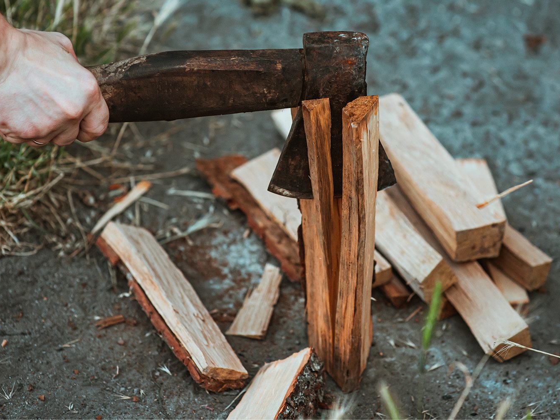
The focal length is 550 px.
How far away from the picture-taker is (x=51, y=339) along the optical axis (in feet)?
7.61

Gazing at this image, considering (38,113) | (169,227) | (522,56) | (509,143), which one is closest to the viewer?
(38,113)

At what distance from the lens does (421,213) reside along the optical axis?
2.70 m

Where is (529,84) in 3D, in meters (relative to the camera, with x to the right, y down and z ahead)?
(1.87, -0.94, 4.17)

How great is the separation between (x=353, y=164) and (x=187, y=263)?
132 centimetres

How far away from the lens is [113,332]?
2421mm

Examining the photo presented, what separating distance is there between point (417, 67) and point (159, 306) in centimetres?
295

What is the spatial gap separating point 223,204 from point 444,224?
1.26m

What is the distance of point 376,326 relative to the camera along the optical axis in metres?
2.62

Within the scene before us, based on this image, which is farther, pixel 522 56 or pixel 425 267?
pixel 522 56

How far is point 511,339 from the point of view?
238 centimetres

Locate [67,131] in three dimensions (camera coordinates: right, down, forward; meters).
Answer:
(-0.68, -0.25, 1.76)

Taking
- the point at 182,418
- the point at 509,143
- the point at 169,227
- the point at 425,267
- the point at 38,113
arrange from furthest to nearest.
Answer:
the point at 509,143
the point at 169,227
the point at 425,267
the point at 182,418
the point at 38,113

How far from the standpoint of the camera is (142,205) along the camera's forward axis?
122 inches

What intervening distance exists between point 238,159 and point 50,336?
146cm

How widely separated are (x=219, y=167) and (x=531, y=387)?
1.93 meters

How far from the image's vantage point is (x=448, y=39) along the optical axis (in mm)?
4513

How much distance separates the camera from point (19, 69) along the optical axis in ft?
5.33

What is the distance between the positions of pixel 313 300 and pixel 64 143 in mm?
1124

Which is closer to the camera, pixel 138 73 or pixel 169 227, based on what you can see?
pixel 138 73

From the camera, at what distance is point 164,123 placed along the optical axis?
3.70 meters

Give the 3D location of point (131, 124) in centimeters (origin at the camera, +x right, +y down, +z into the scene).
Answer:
(-96, -56, 358)

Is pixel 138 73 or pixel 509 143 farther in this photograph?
pixel 509 143
